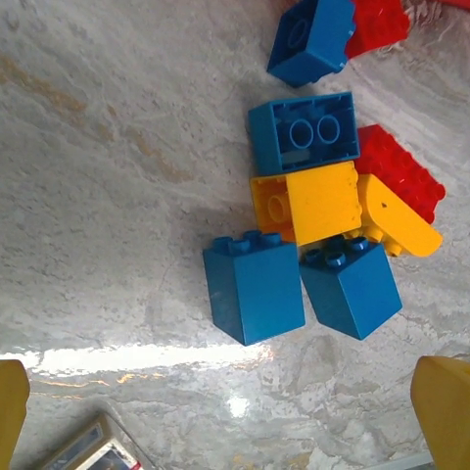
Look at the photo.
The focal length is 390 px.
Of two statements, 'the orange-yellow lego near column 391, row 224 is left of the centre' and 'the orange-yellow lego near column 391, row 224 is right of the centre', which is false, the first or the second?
the first
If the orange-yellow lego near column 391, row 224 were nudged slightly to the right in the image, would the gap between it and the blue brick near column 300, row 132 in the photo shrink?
no
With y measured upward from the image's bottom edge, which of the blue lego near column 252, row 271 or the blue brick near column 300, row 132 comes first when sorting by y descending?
the blue brick
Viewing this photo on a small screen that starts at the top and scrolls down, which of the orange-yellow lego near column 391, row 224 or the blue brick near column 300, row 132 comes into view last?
the orange-yellow lego
